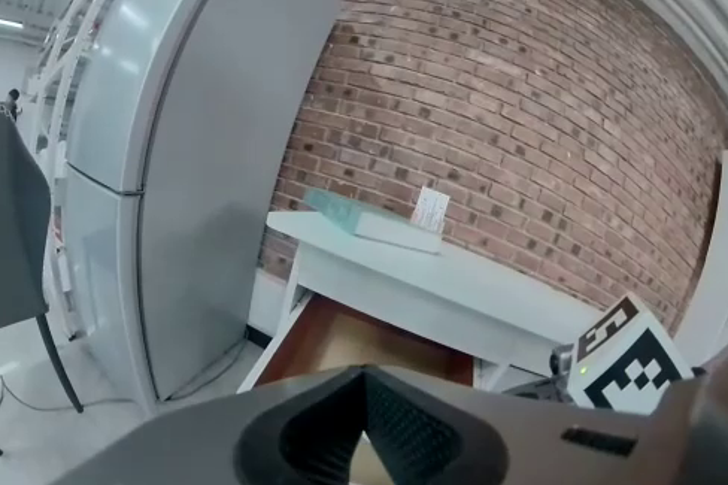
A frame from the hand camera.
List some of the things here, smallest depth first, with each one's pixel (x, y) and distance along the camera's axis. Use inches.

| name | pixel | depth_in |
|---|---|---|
| white desk with drawer | [455, 297] | 7.9 |
| white label card | [430, 209] | 25.3 |

